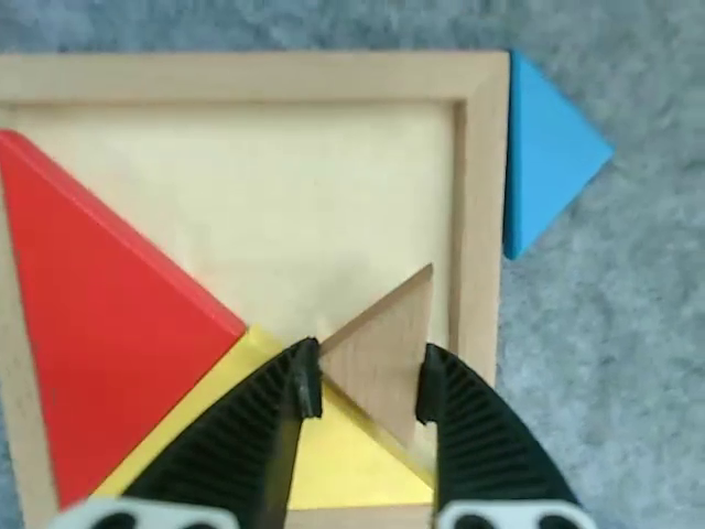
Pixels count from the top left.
Give me the depth of the spot at (627, 413). Reply in plain English. Answer: The camera sees the spot at (627, 413) at a depth of 142 mm.
how far away is the spot at (315, 365) from the spot at (290, 272)
Reply in plain English. Answer: Straight-line distance, the spot at (290, 272) to the spot at (315, 365): 26 mm.
Give me the depth of the spot at (73, 362). Reply in plain English. Answer: From where the picture was taken, the spot at (73, 362) is about 120 mm away.
